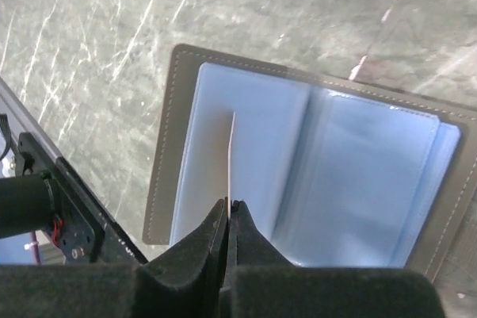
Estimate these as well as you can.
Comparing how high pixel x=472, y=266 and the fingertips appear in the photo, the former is lower.
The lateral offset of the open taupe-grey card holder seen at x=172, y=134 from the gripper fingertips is 1.1 inches left.
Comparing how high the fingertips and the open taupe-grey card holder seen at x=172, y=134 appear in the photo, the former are lower.
